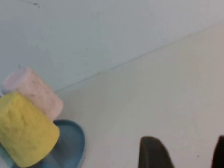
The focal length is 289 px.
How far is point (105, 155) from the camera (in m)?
0.419
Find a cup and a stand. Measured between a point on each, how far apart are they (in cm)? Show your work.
Cup: pixel (22, 129), depth ≈ 37.7 cm
Stand: pixel (77, 142), depth ≈ 47.0 cm
Difference across the image ≈ 8.1 cm
Depth difference = 47.0 - 37.7 = 9.3 cm
Total distance = √(difference across the image² + depth difference²) = √(8.1² + 9.3²) = 12.3 cm
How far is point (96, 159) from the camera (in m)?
0.421
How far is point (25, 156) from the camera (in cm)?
38.6
